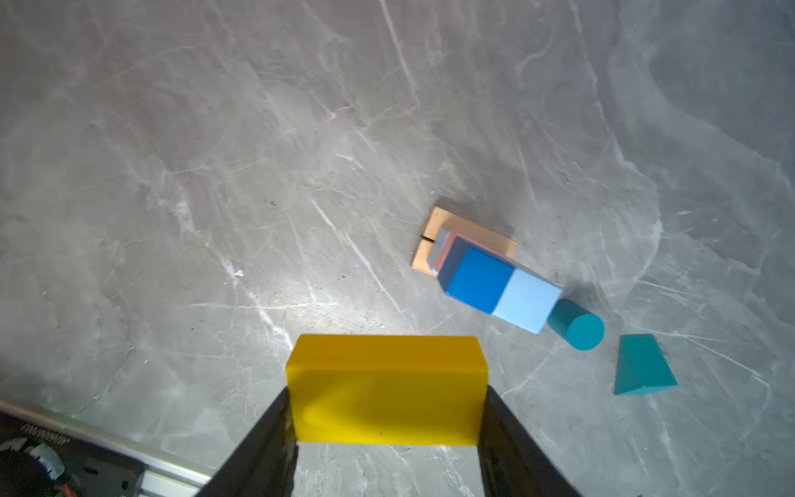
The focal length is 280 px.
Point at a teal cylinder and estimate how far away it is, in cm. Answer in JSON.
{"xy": [579, 324], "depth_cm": 22.4}
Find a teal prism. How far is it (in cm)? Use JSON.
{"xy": [643, 365], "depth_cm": 24.4}
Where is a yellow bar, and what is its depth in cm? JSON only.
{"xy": [387, 387], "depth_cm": 8.3}
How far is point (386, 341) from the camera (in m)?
0.09
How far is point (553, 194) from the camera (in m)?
0.24
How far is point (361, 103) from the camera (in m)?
0.23
